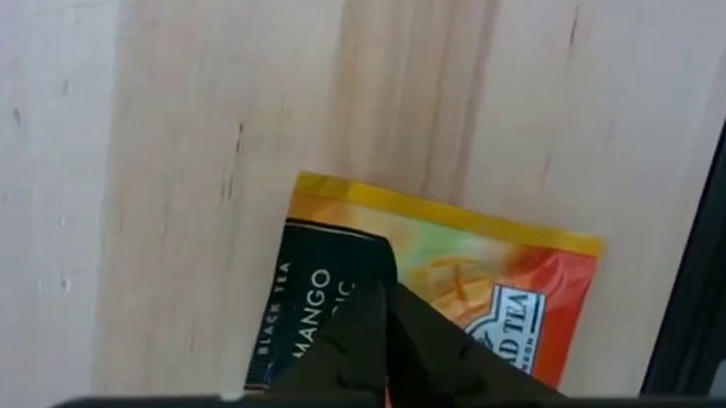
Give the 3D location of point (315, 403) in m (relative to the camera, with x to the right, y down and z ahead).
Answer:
(-0.004, 0.016, 0.035)

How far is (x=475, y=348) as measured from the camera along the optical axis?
0.07m

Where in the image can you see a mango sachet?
(454,301)

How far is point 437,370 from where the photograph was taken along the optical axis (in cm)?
6.8

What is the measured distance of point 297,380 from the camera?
6.3cm

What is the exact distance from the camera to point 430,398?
67 millimetres

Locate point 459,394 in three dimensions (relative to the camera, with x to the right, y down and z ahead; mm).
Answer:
(13, 25, 60)

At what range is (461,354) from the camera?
0.07m

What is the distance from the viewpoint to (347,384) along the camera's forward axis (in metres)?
0.06

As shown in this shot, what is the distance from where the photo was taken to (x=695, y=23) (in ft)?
0.34

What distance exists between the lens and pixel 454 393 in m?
0.06
